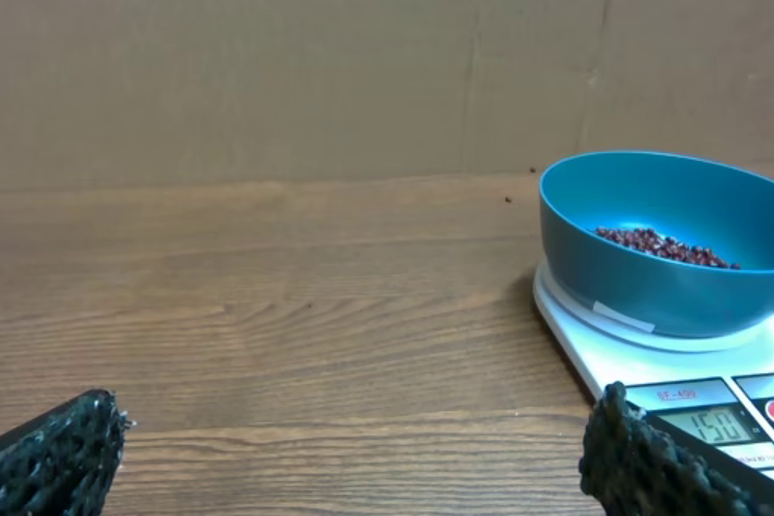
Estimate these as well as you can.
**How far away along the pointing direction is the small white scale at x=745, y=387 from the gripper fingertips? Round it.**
0.15 m

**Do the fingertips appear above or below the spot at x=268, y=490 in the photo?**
above

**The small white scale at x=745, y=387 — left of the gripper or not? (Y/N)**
N

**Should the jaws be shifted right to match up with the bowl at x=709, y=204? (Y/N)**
Y

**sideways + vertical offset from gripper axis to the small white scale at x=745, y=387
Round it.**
right by 0.22 m, down by 0.13 m

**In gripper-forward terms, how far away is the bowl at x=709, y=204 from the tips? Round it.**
0.27 m

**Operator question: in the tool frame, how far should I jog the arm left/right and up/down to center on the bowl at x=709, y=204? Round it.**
right by 0.26 m, down by 0.06 m

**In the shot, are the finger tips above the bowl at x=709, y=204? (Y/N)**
N

